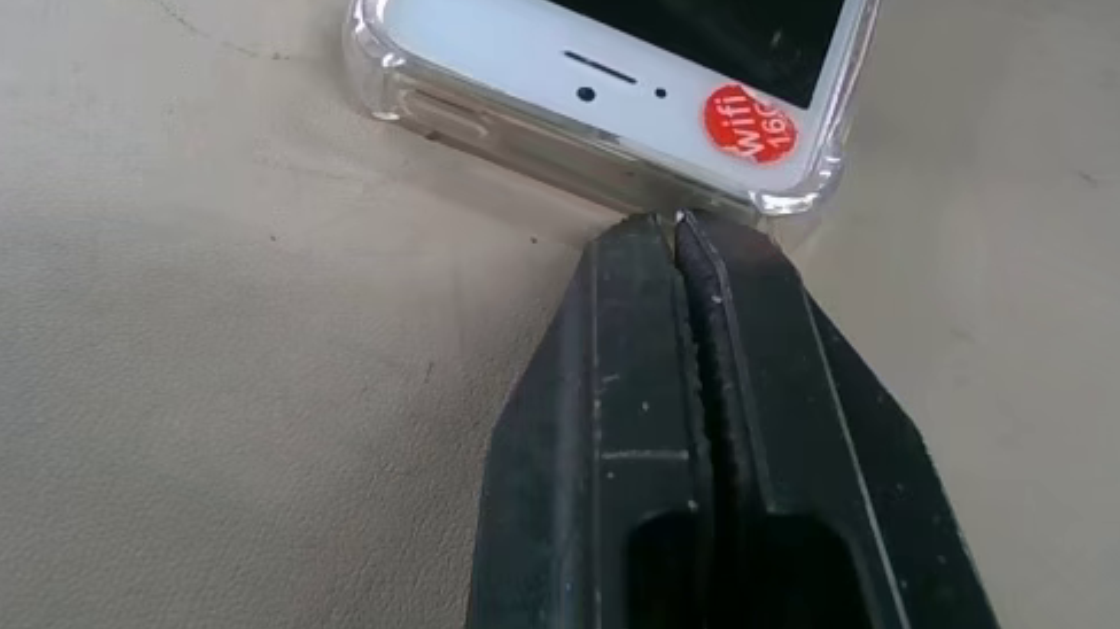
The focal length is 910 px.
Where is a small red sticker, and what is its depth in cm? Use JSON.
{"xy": [749, 127], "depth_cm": 10.6}
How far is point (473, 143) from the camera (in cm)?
10.8
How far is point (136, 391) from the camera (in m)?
0.087
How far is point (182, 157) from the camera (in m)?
0.101
